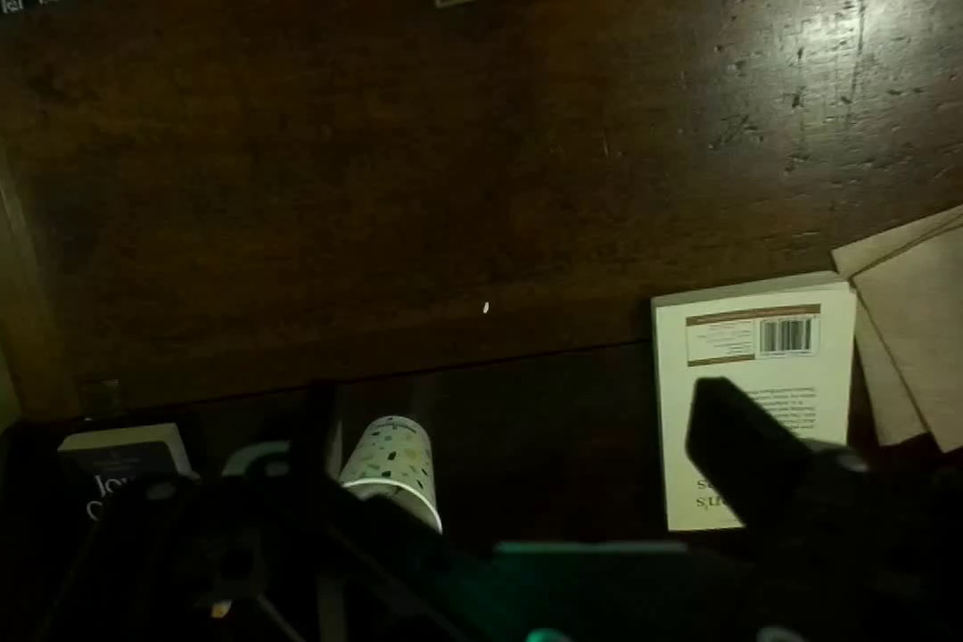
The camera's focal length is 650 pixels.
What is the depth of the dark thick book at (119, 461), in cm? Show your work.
Real size ≈ 10.6 cm
Opposite edges: (75, 482), (179, 434)
Size in the image = √((179 − 75)² + (482 − 434)²) = 115 px
Depth = focal length × real size / size in the image = 650 × 10.6 / 115 = 59.9 cm
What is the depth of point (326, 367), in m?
0.543
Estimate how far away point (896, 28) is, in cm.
41.1
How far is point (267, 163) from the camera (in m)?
0.490
